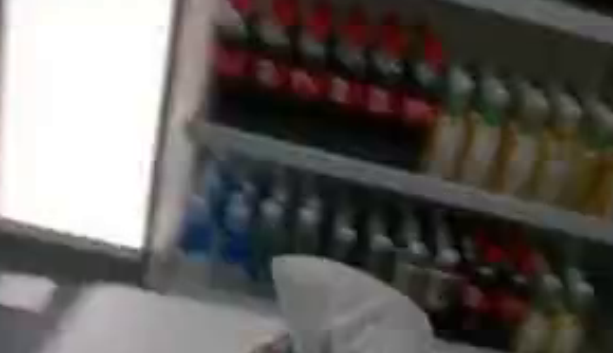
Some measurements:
Pixel (406, 39) and pixel (41, 320): which is further from the camera? Answer: pixel (41, 320)
Pixel (466, 51) and pixel (527, 193): which is further from the camera? Answer: pixel (466, 51)
Judging from the image, how far is pixel (533, 115) from pixel (440, 326) in meters? Digits only. Answer: 0.46
